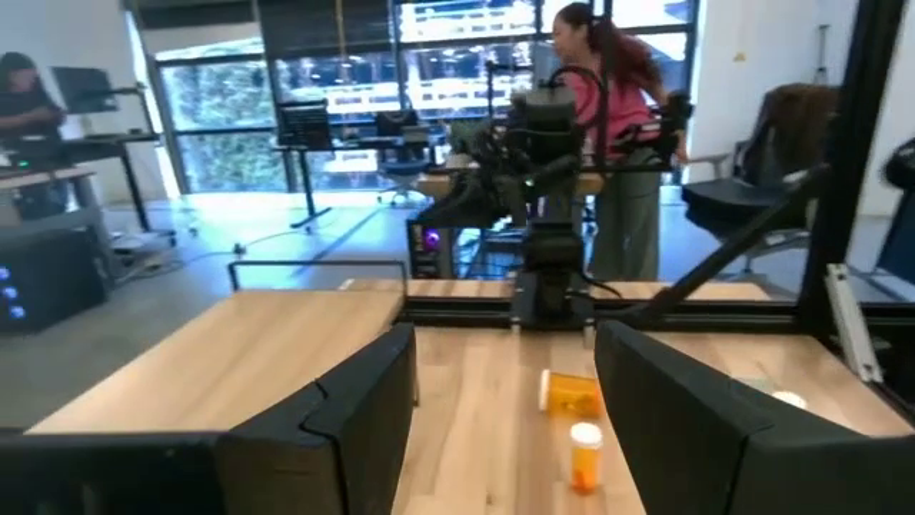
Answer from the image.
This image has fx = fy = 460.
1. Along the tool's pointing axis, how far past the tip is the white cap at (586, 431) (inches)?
9.2 inches
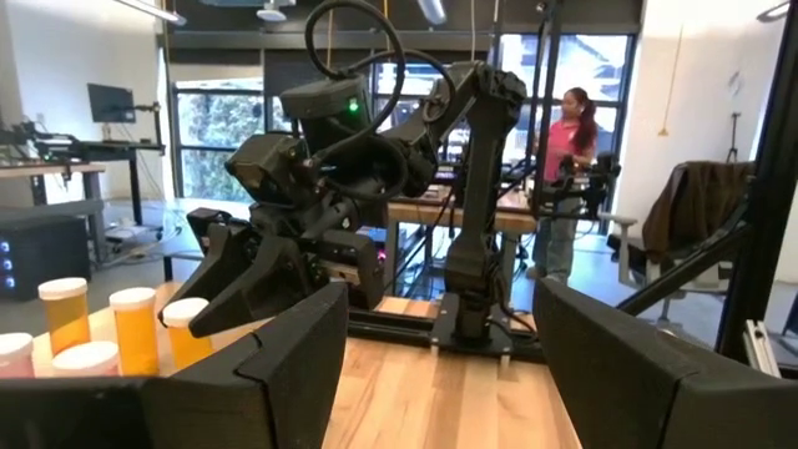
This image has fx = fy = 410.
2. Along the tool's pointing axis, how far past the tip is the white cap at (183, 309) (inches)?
5.1 inches
